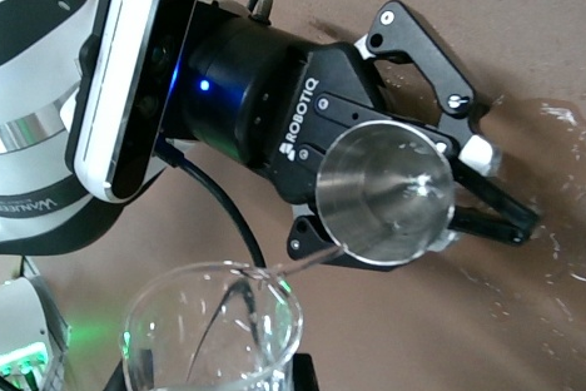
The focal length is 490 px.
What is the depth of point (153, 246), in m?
0.53
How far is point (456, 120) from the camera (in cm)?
20.2
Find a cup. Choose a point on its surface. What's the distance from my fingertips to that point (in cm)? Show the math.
Where the fingertips would meet: pixel (220, 379), depth ≈ 16.4 cm
Cup: pixel (212, 335), depth ≈ 16.0 cm
Forward = object depth − fingertip depth = 16.0 − 16.4 = -0.4 cm
Right of the fingertips ≈ -0.2 cm
Down from the fingertips ≈ -1.6 cm
Straight-line distance = √(forward² + right² + down²) = √((-0.4)² + (-0.2)² + (-1.6)²) = 1.7 cm
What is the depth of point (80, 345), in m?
0.71
